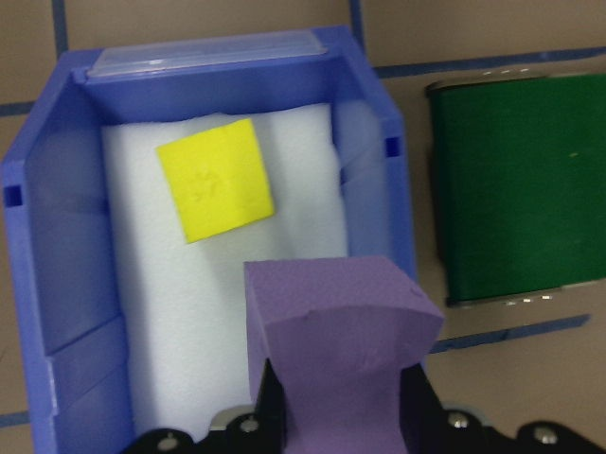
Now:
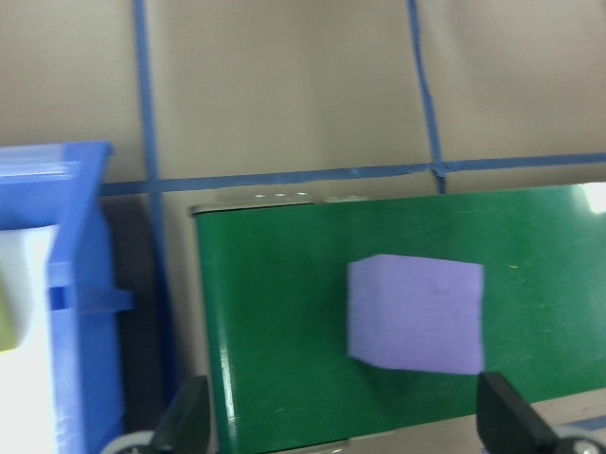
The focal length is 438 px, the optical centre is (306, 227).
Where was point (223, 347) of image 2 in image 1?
[458, 209]
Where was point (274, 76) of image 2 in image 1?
out of view
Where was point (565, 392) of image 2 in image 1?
out of view
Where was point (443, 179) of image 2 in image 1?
out of view
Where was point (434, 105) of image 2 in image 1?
out of view
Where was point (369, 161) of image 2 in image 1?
[559, 45]
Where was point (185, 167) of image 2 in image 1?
[388, 54]
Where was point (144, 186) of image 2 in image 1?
hidden
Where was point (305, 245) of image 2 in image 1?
[528, 121]
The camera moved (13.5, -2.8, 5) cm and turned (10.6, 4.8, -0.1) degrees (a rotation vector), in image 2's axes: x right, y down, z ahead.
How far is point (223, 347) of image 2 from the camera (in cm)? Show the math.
In image 1: (458, 209)
Lens distortion: small
Without the rotation = (458, 209) rotated by (-10.6, -4.8, 0.1) degrees = (419, 290)
Disparity in x = 419 - 223 = 196 px
Pixels from centre = 419 - 306 = 113 px
Depth = (focal length * move right - pixels from centre * move ahead) / disparity = (438 * 13.5 - 113 * 5) / 196 = (5913 - 565) / 196 = 5348 / 196 = 27.3 cm
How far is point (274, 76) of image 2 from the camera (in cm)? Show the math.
In image 1: out of view, so can't triangulate
Depth by eye ≈ 37.4 cm
